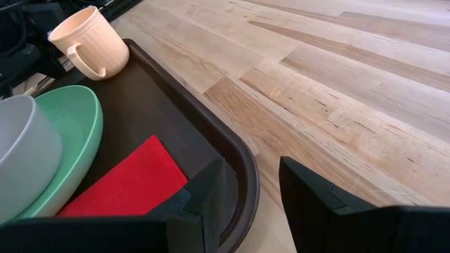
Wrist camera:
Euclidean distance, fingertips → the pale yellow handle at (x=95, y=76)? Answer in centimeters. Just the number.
34.7

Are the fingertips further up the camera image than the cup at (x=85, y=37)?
no

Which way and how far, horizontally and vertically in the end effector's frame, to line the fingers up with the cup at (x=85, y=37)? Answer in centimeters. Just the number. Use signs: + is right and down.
[-22.2, -6.2]

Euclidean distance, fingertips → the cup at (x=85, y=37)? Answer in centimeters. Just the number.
34.6

